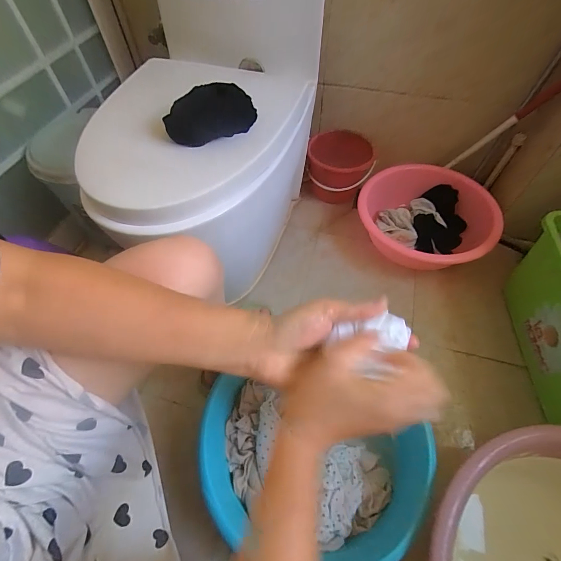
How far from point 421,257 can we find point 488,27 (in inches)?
22.44

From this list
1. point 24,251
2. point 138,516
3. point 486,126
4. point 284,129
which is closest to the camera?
point 24,251

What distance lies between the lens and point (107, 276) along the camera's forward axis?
270 mm

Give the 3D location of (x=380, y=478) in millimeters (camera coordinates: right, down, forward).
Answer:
(189, 375, 590)

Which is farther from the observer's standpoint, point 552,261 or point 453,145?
point 453,145

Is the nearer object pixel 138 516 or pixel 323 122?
pixel 138 516

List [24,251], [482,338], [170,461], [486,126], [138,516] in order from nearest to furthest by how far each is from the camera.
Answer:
[24,251] < [138,516] < [170,461] < [482,338] < [486,126]

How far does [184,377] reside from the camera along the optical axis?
72.9cm

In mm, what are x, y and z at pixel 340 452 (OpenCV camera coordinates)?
(114, 327, 591)

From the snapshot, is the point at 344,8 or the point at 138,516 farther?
the point at 344,8

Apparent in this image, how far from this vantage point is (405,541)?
470mm

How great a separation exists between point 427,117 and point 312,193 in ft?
1.330

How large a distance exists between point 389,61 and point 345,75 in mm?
119

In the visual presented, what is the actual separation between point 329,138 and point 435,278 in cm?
53.4

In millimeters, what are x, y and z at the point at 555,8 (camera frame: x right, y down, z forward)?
(612, -604, 691)

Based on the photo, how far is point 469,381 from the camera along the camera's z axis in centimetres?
76.8

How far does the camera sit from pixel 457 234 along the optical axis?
3.324 ft

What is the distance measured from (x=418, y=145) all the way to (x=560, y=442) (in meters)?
0.850

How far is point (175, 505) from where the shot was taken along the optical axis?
0.637m

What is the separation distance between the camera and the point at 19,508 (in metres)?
0.316

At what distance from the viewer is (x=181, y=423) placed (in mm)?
708

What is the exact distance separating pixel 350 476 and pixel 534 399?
19.42 inches

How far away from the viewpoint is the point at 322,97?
3.176 ft
